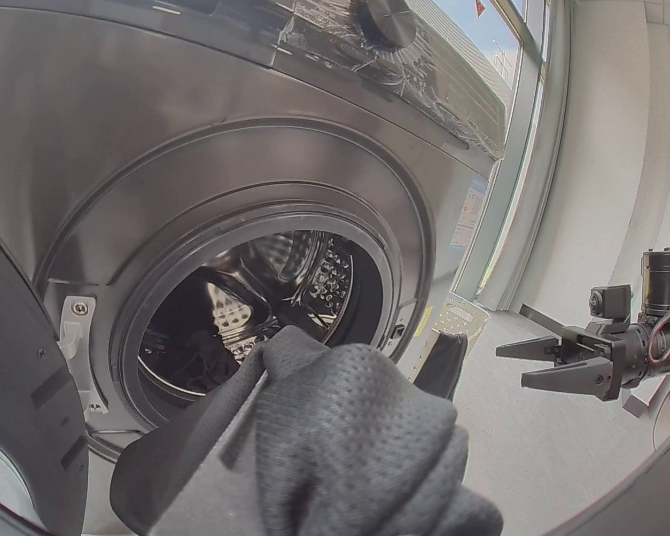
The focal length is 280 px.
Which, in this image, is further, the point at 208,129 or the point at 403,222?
the point at 403,222

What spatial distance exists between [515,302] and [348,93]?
2540 mm

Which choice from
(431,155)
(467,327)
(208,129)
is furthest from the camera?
(467,327)

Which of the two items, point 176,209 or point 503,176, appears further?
point 503,176

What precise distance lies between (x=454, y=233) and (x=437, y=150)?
138 mm

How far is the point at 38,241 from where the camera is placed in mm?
113

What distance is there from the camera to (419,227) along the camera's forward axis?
1.068ft

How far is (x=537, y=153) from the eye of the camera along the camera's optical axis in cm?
172.0

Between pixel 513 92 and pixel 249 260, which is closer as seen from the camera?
pixel 249 260

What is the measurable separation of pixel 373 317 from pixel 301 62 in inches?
12.04

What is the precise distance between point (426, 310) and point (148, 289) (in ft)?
1.207

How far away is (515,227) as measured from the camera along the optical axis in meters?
1.873

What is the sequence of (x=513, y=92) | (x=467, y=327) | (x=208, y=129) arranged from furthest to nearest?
(x=513, y=92) → (x=467, y=327) → (x=208, y=129)

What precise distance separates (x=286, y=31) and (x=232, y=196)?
121mm

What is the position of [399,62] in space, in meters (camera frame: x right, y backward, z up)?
(0.061, -0.195, 0.170)

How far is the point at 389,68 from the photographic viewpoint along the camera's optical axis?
0.627 feet

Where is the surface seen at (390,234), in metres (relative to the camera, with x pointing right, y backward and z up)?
(0.061, -0.306, 0.036)

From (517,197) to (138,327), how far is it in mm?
2306

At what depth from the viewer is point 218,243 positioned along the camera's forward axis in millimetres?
190

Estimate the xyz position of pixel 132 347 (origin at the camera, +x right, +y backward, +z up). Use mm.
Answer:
(-158, -186, -70)

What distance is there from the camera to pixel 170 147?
0.140 metres

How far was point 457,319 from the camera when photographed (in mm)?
1029

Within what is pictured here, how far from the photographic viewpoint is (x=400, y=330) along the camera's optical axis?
0.414 m
